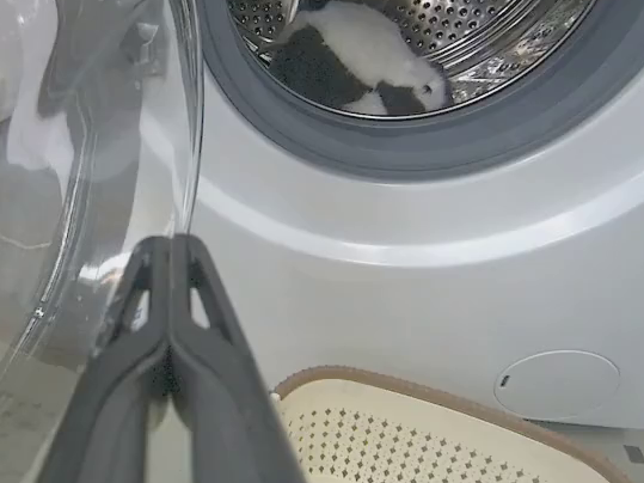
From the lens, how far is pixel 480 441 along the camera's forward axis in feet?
1.842

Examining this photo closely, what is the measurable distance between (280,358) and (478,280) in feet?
0.708

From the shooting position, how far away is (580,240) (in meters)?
0.539

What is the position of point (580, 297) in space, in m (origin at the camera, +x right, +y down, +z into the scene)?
(0.222, 0.049, 0.580)

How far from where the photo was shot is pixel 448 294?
22.87 inches

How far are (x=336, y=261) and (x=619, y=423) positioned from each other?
1.222ft

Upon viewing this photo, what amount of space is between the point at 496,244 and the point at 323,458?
27.3 cm

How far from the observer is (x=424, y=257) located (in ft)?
1.837

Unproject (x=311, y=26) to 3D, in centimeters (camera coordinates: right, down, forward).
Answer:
(-1.2, -23.7, 65.2)

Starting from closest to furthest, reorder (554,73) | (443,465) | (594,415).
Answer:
(554,73) → (443,465) → (594,415)

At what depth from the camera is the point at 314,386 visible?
0.557m

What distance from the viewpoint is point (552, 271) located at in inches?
22.13

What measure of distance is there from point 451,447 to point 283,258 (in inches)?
8.94

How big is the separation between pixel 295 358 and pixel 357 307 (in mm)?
99

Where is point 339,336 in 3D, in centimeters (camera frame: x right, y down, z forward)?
(1.6, 9.7, 62.1)

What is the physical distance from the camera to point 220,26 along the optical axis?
0.428 metres

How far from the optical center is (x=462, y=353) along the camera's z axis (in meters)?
0.633

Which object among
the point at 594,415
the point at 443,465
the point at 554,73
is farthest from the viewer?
the point at 594,415

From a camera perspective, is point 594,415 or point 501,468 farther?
point 594,415

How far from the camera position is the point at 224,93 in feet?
1.530

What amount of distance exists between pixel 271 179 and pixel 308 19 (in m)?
0.236

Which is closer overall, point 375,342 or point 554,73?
point 554,73
